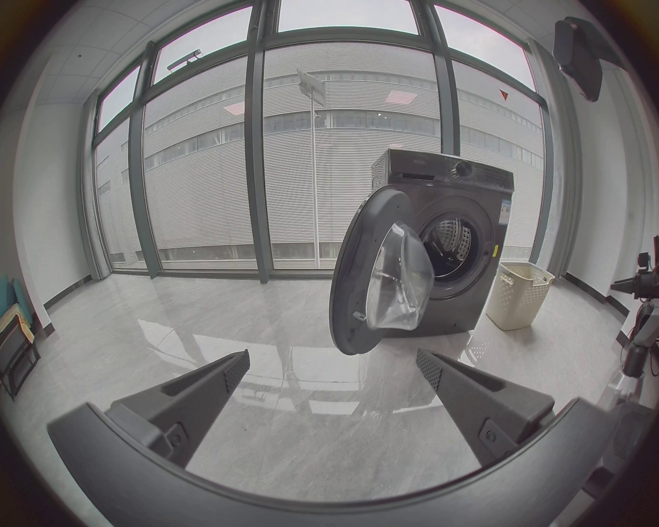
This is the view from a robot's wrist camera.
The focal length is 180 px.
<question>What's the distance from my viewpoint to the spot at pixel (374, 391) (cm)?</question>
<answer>About 57.5 centimetres</answer>
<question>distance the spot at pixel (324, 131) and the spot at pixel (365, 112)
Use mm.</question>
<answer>About 338 millimetres</answer>
